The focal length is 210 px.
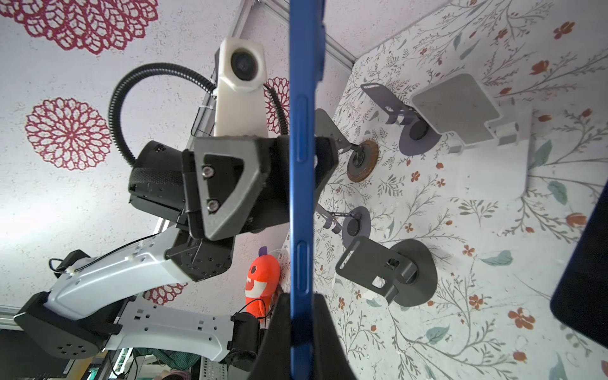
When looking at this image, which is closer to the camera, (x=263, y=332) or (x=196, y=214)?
(x=196, y=214)

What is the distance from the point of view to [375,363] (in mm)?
299

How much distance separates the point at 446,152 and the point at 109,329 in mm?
568

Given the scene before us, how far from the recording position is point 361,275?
26.3cm

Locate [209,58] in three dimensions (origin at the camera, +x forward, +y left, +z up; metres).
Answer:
(0.618, 0.270, 0.344)

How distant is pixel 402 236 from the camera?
1.080 ft

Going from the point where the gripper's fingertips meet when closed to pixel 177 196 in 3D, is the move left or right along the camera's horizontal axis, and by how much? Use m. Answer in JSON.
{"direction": "left", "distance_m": 0.125}

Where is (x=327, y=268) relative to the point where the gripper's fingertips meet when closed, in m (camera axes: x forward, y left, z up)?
(0.371, -0.057, -0.121)

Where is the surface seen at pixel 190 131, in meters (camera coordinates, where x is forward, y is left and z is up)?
(0.631, 0.332, 0.148)

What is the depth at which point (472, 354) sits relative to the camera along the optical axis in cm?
21.4

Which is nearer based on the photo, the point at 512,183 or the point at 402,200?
the point at 512,183

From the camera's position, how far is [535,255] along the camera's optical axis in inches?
7.78

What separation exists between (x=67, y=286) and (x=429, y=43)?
0.704 m

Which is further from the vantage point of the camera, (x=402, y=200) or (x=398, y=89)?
(x=398, y=89)

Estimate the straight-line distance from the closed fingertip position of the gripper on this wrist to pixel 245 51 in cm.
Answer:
16.8

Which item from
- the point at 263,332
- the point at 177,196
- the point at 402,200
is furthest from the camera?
the point at 263,332

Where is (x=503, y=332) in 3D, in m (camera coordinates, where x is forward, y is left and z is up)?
(0.199, -0.189, -0.130)

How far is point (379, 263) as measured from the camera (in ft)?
0.853

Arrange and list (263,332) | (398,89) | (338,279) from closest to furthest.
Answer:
(338,279)
(398,89)
(263,332)

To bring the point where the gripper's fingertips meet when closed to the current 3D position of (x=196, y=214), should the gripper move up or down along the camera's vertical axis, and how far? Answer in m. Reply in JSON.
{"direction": "up", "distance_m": 0.029}

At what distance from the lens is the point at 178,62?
0.596m

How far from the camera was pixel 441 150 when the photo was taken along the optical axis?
31.8 centimetres

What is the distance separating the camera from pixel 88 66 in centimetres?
53.4

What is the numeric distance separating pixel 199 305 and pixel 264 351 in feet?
2.694

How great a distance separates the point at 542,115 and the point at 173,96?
2.459 feet

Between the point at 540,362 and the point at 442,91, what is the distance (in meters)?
0.236

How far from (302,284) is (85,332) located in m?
0.425
